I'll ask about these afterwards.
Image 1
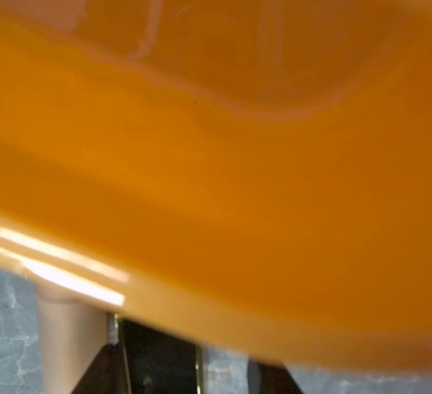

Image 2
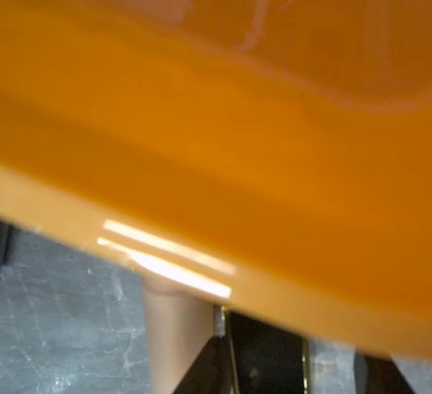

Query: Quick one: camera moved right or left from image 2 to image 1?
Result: Right
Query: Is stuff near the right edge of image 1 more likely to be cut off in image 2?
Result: Yes
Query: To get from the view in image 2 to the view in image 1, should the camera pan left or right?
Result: Right
